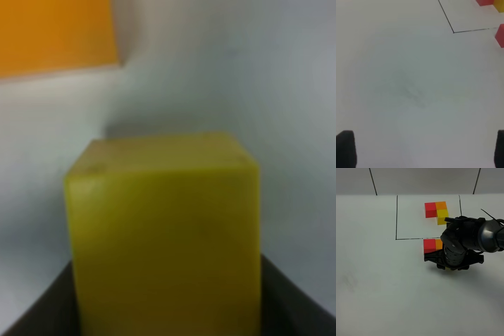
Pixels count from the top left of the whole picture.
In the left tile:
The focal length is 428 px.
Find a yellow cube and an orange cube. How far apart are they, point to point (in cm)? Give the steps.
Yellow cube: pixel (164, 233), depth ≈ 8.8 cm
Orange cube: pixel (27, 36), depth ≈ 9.9 cm
Difference in the image plane ≈ 5.3 cm
Depth difference = 9.9 - 8.8 = 1.1 cm
Straight-line distance = √(difference in the image plane² + depth difference²) = √(5.3² + 1.1²) = 5.4 cm
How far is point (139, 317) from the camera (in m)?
0.093
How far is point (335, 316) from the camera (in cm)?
9.5
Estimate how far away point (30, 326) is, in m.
0.093
